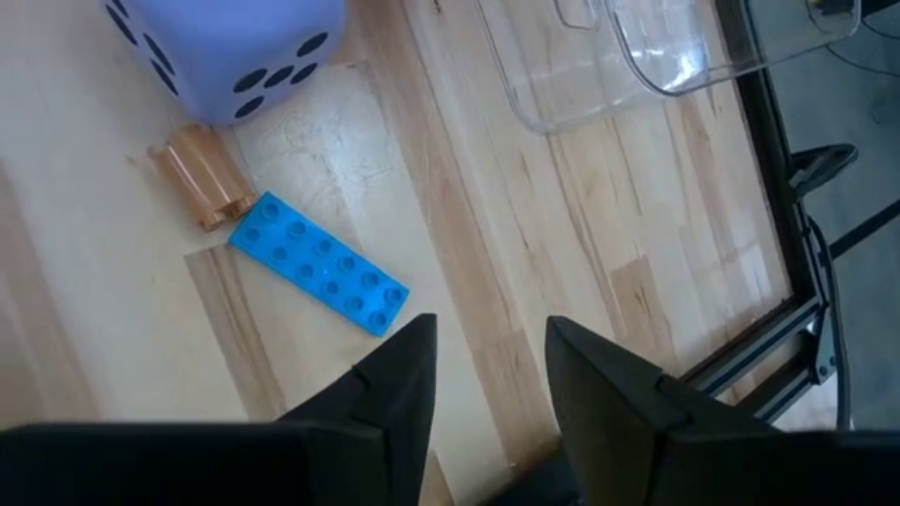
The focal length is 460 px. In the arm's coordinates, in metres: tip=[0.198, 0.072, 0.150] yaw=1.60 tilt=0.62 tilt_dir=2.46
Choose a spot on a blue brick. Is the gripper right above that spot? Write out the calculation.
Blue brick: pixel (276, 236)
Going straight down, the gripper lands at: (348, 312)
Gap right in the image: about -0.040 m
Gap up in the image: about 0.039 m
Image right, in the arm's axes = (cos(yaw), sin(yaw)) = (cos(1.60), sin(1.60)) = (-0.029, 1.000)
Image up, in the arm's axes = (-sin(yaw), cos(yaw)) = (-1.000, -0.029)
Move = gap right * image right + gap up * image up = -0.040 * (-0.029, 1.000) + 0.039 * (-1.000, -0.029) = (-0.038, -0.041) m
New position = tip + move = (0.198, 0.072) + (-0.038, -0.041) = (0.160, 0.031) m
Distance to move = sqrt((-0.038)^2 + (-0.041)^2) = 0.056 m
Lined up (within 0.02 m)? 0.056 >= 0.02, so no
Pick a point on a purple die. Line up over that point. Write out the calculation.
Purple die: pixel (232, 51)
Going straight down, the gripper lands at: (348, 312)
Gap right in the image: about -0.063 m
Gap up in the image: about 0.101 m
Image right, in the arm's axes = (cos(yaw), sin(yaw)) = (cos(1.60), sin(1.60)) = (-0.029, 1.000)
Image up, in the arm's axes = (-sin(yaw), cos(yaw)) = (-1.000, -0.029)
Move = gap right * image right + gap up * image up = -0.063 * (-0.029, 1.000) + 0.101 * (-1.000, -0.029) = (-0.099, -0.066) m
New position = tip + move = (0.198, 0.072) + (-0.099, -0.066) = (0.099, 0.006) m
Distance to move = sqrt((-0.099)^2 + (-0.066)^2) = 0.119 m
Lined up already (within 0.02 m)? 0.119 >= 0.02, so no
